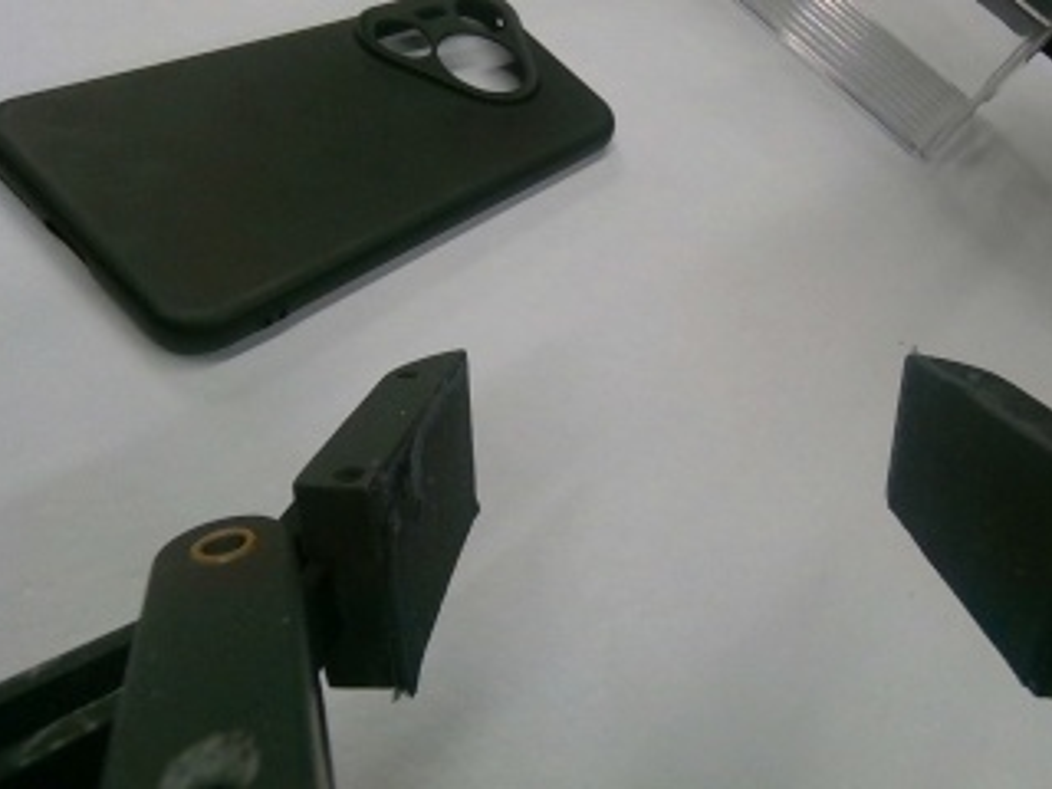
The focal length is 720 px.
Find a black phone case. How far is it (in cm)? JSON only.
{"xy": [241, 172], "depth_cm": 17.7}
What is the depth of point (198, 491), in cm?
14.5
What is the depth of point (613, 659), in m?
0.16
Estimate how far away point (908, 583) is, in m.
0.21
